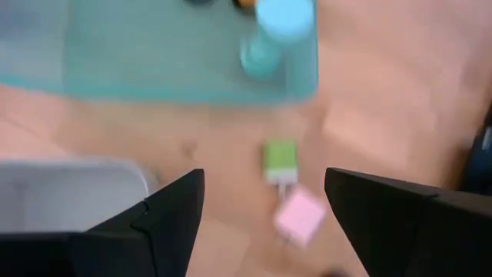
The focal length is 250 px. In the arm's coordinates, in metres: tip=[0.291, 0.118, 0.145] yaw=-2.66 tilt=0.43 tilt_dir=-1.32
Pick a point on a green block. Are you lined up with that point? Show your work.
Green block: at (280, 157)
Going straight down, the gripper lands at: (239, 163)
Offset right in the picture ≈ 0.037 m
Offset up in the picture ≈ 0.008 m
Picture right, in the arm's axes = (cos(yaw), sin(yaw)) = (cos(-2.66), sin(-2.66)) = (-0.886, -0.463)
Picture up, in the arm's axes = (-sin(yaw), cos(yaw)) = (0.463, -0.886)
Move = offset right · picture right + offset up · picture up = 0.037 · (-0.886, -0.463) + 0.008 · (0.463, -0.886) = (-0.029, -0.024) m
New position = tip + move = (0.291, 0.118) + (-0.029, -0.024) = (0.262, 0.094) m
Length of the move = √((-0.029)² + (-0.024)²) = 0.038 m
Lined up (within 0.02 m)? 0.038 ≥ 0.02, so no
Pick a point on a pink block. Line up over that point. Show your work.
Pink block: at (299, 215)
Going straight down, the gripper lands at: (239, 163)
Offset right in the picture ≈ 0.057 m
Offset up in the picture ≈ -0.050 m
Picture right, in the arm's axes = (cos(yaw), sin(yaw)) = (cos(-2.66), sin(-2.66)) = (-0.886, -0.463)
Picture up, in the arm's axes = (-sin(yaw), cos(yaw)) = (0.463, -0.886)
Move = offset right · picture right + offset up · picture up = 0.057 · (-0.886, -0.463) + (-0.050) · (0.463, -0.886) = (-0.074, 0.018) m
New position = tip + move = (0.291, 0.118) + (-0.074, 0.018) = (0.217, 0.136) m
Length of the move = √((-0.074)² + 0.018²) = 0.076 m
Lined up to begin with (within 0.02 m)? 0.076 ≥ 0.02, so no
